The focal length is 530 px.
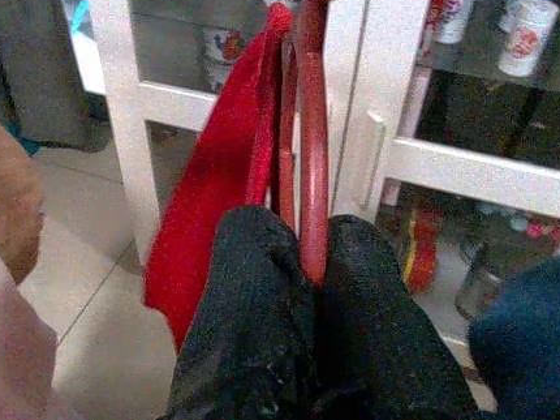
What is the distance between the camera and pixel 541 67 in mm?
652

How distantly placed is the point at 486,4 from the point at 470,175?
0.214m

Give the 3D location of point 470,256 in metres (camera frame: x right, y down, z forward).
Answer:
(0.298, 0.072, 0.846)

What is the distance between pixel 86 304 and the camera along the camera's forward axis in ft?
3.278

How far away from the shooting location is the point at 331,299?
75mm

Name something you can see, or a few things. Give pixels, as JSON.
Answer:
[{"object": "red hanger", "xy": [315, 123]}]

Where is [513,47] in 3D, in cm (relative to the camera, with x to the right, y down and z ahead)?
(28.5, -19.8, 64.6)

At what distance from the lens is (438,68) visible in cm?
65.4

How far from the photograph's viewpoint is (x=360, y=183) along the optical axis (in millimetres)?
732

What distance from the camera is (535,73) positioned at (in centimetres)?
65.5

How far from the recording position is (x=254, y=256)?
74 mm

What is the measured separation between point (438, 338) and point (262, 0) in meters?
0.720

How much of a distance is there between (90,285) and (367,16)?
2.442ft

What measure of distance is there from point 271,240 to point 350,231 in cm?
1.4

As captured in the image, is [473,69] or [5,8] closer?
[473,69]

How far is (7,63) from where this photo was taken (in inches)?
43.71

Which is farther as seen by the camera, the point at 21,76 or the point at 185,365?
the point at 21,76
